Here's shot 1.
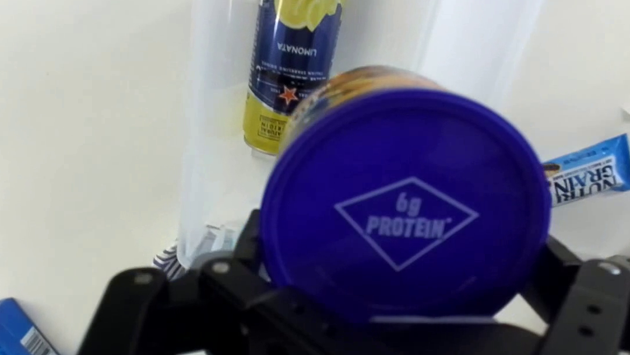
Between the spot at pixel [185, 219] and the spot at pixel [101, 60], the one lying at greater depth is the spot at pixel [185, 219].
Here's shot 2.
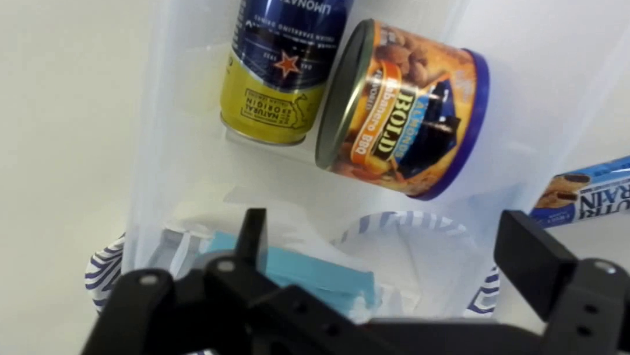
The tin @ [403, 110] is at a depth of 20.3 cm.
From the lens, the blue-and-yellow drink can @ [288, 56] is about 21.4 cm away.
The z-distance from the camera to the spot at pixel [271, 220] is 33.2 cm.
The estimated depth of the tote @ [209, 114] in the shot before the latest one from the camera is 36.2 cm.
